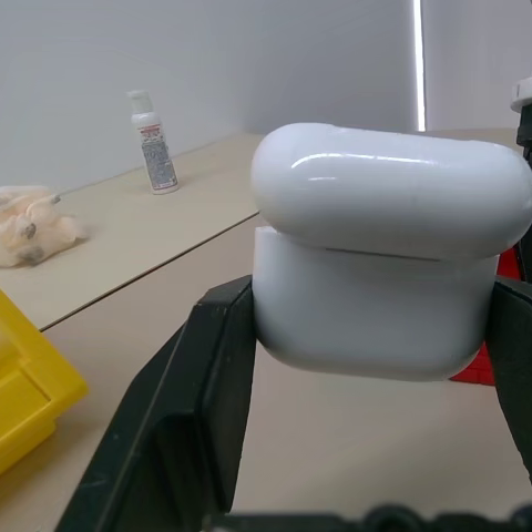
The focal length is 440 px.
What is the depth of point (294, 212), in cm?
7.2
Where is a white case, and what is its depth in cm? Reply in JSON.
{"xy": [386, 273], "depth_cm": 8.4}
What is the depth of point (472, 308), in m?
0.09
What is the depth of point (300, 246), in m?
0.08
